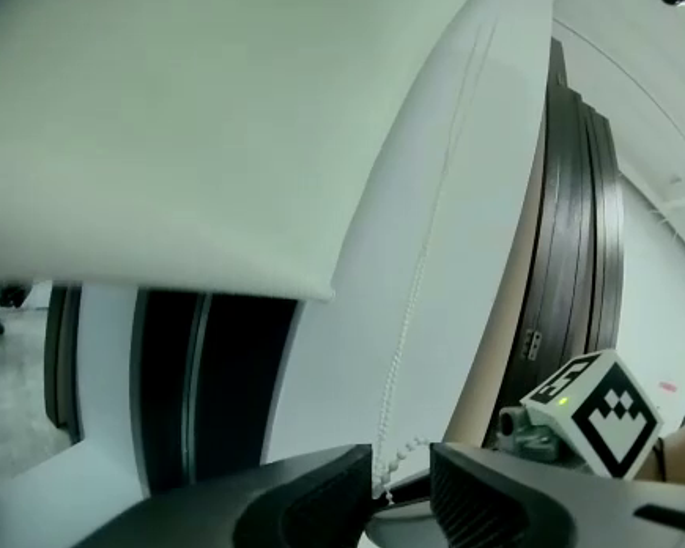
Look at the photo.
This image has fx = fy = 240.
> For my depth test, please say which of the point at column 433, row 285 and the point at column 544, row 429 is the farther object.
That's the point at column 433, row 285.
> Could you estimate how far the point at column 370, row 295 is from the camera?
The depth is 290mm.
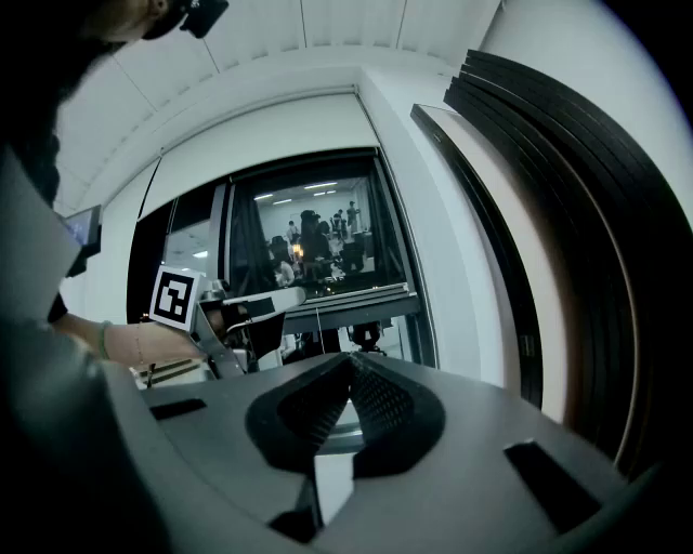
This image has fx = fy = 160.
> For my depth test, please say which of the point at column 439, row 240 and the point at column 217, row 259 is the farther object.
That's the point at column 217, row 259.
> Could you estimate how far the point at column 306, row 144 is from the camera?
The depth is 725mm.
